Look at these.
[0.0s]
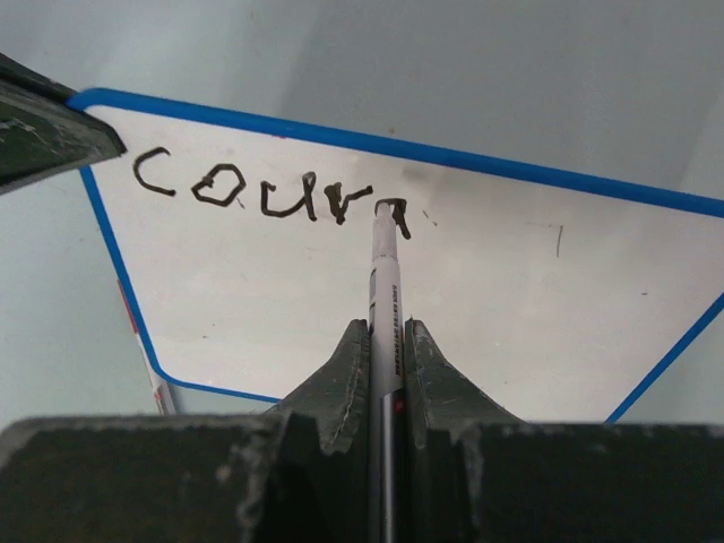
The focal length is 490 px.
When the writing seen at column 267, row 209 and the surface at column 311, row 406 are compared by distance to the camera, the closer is the surface at column 311, row 406.
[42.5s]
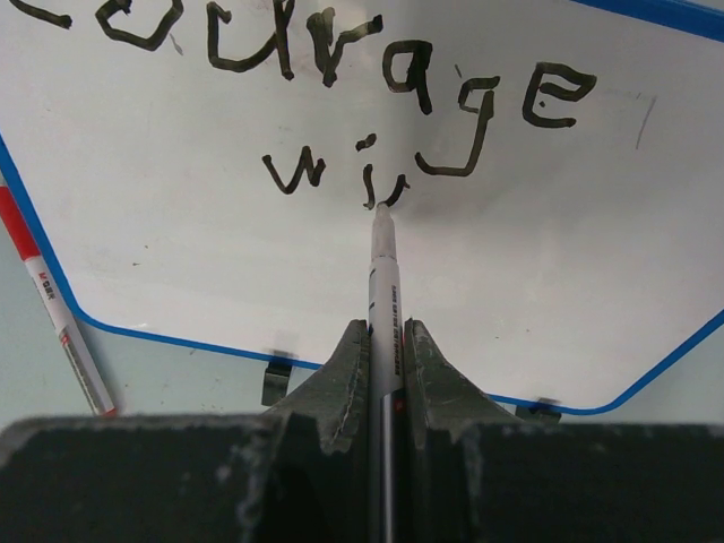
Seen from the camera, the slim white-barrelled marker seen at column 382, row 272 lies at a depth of 15 centimetres.
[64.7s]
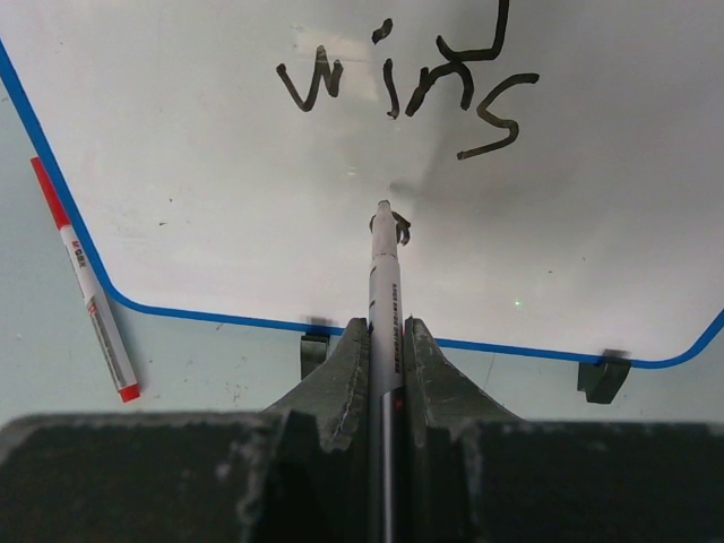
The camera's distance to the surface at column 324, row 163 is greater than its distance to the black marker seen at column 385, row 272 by 3 centimetres.
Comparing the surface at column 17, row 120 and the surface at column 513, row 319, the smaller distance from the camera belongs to the surface at column 513, row 319.
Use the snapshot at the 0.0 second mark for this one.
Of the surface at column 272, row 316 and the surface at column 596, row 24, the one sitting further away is the surface at column 596, row 24.
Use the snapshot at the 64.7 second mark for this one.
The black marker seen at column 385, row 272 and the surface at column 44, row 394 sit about 23 centimetres from each other.
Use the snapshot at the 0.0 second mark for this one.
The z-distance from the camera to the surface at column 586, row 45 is 37 centimetres.
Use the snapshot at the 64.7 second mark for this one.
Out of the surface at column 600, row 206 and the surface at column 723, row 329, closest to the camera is the surface at column 600, row 206.
